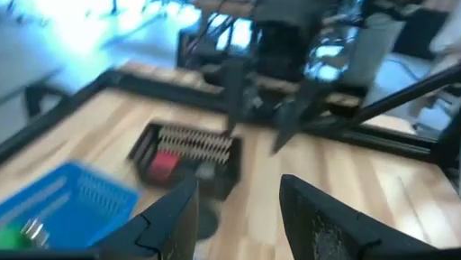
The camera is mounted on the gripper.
Input: Which vertical line of a 3x3 composition grid lies farther from the blue basket at 81,204: left or right? Return JSON.
Output: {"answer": "right"}
Input: Would you need to subtract from the blue basket at 81,204's x-coordinate to reach the centre's x? Return JSON.
Output: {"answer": "no"}
